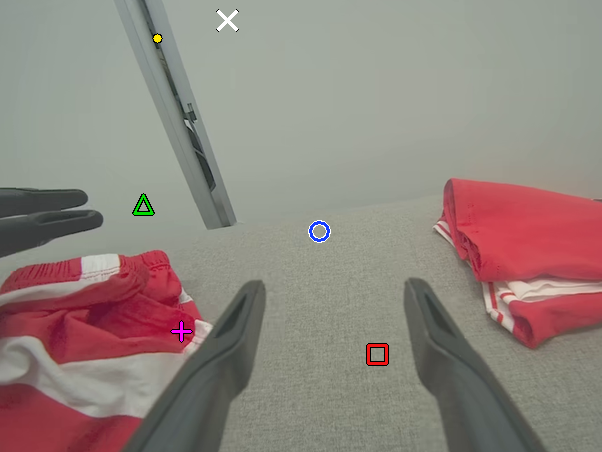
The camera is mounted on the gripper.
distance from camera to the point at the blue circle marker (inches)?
Estimated at 16.0 inches.

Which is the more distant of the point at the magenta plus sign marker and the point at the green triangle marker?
It would be the point at the green triangle marker.

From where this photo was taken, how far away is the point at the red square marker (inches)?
I'd estimate 8.5 inches.

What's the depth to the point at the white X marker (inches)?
About 25.2 inches.

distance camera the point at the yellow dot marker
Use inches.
Close to 26.3 inches.

